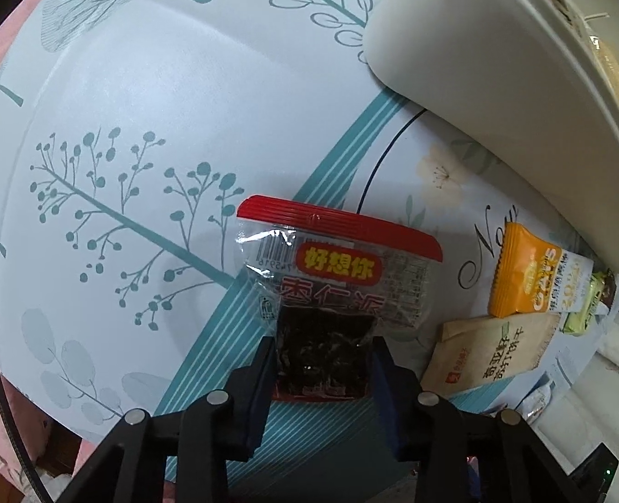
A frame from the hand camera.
Does the red-topped date pack at 334,280 fall at a range of less than 16 centimetres from the camera? True or false?
Answer:
true
camera to the spot at 262,373 distance pls
Use centimetres. No need to be exact.
Answer:
The spot at 262,373 sits about 9 centimetres away.
Distance, the red-topped date pack at 334,280 to the spot at 379,290? Use centimetres. No need to be exact.
Answer:
I get 2 centimetres.
Not the pixel distance, the real one: how far is the spot at 406,442 from the spot at 487,392? Use centimetres. No need to be exact.
Answer:
Just about 15 centimetres.
What distance separates the spot at 262,373 from the spot at 348,469? Use centimetres. No need to be exact.
Answer:
Somewhere around 13 centimetres.
